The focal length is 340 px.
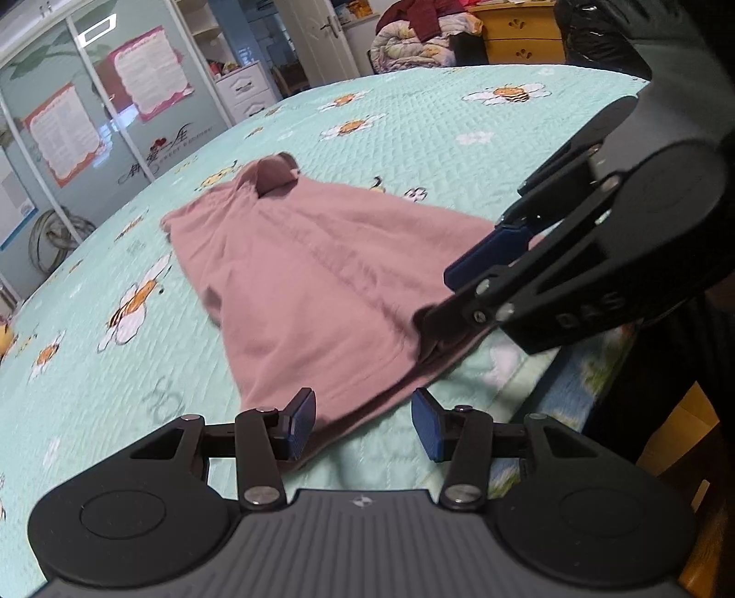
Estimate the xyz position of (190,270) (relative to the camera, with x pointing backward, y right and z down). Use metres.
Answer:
(-0.370, -0.205, -0.050)

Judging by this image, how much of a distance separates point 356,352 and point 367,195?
0.198m

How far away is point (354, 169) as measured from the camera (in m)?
0.448

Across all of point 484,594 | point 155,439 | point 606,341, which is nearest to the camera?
point 484,594

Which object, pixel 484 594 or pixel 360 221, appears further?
pixel 360 221

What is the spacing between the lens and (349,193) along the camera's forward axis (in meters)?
0.357

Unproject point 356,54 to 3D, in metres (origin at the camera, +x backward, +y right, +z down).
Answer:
(-2.233, -0.051, -2.135)

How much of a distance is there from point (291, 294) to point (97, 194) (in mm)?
2394

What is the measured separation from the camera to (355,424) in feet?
0.583

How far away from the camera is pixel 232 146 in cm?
97.3

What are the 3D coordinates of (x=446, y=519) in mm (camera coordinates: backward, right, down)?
(-55, 16, 40)

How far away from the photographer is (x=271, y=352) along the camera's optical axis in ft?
0.714

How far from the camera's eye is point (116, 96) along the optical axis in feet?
4.812

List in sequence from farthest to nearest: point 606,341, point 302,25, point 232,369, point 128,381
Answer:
point 302,25, point 128,381, point 232,369, point 606,341

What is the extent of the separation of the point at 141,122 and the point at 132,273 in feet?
6.532

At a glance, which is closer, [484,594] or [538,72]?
[484,594]

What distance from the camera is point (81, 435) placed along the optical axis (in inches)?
10.16

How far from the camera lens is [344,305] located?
236 mm

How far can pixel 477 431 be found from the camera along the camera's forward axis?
8.6 centimetres

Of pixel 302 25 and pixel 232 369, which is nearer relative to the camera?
pixel 232 369

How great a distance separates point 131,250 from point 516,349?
30.04 inches

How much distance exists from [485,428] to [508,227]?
10.4cm

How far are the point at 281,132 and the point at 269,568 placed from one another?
100.1 cm
